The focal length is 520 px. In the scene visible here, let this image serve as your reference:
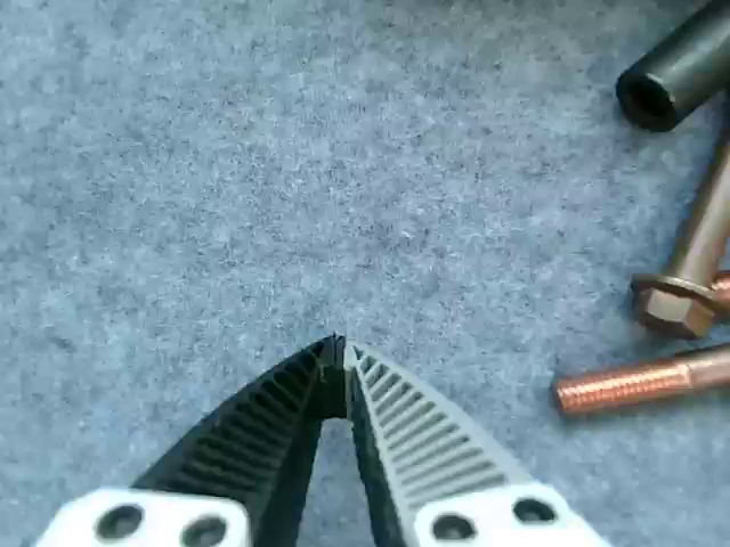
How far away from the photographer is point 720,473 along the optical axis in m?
0.120

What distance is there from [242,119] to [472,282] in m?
0.070

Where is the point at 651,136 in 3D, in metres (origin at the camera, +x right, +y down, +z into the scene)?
(0.071, -0.032, 0.125)

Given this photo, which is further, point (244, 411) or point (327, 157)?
point (327, 157)

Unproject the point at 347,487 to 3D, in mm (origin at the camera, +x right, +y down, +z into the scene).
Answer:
(-2, 51, 121)

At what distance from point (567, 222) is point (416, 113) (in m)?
0.045

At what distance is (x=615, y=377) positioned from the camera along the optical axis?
0.118 metres

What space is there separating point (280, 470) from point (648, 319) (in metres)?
0.085

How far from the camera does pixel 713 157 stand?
0.394 feet

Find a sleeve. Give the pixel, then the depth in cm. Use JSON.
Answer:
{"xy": [675, 72], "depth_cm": 11.2}

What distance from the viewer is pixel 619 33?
12.6cm

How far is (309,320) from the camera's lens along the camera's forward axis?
126 millimetres

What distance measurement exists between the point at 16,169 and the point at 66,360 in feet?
0.168

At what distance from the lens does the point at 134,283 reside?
0.129 metres

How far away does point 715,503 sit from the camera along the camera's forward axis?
0.120 metres

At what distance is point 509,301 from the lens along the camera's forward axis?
12.5 centimetres

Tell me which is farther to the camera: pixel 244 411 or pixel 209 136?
pixel 209 136
